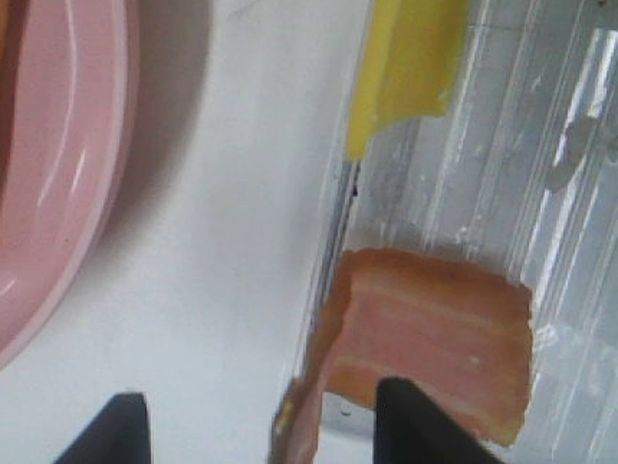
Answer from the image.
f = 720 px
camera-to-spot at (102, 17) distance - 15.9 cm
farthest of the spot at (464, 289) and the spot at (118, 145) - the spot at (464, 289)
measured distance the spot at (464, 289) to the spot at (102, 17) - 10.8 cm
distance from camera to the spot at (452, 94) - 18.1 cm
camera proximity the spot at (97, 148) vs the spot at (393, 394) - the spot at (393, 394)
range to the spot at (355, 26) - 17.9 cm
